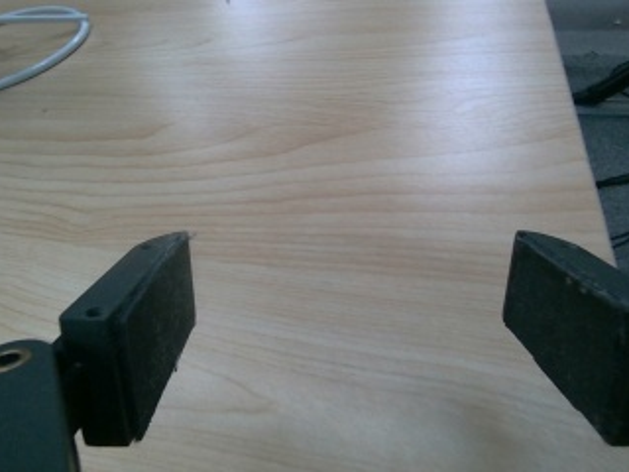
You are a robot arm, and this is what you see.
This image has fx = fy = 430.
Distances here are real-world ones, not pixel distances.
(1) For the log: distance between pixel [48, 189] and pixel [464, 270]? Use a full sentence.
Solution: A straight line from pixel [48, 189] to pixel [464, 270] would be 19.4 centimetres long.
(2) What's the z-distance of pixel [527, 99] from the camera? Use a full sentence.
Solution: The z-distance from the camera to pixel [527, 99] is 20.4 centimetres.
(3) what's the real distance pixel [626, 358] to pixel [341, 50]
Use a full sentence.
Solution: Measured point to point, pixel [626, 358] and pixel [341, 50] are 23.6 centimetres apart.
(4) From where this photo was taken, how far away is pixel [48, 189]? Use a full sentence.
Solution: The distance between the lens and pixel [48, 189] is 20.7 centimetres.
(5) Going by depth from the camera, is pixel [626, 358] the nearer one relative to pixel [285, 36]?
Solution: yes
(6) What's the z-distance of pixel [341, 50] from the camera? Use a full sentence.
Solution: Pixel [341, 50] is at a depth of 25.8 centimetres.
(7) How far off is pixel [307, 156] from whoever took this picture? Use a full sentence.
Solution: Pixel [307, 156] has a depth from the camera of 19.8 centimetres.
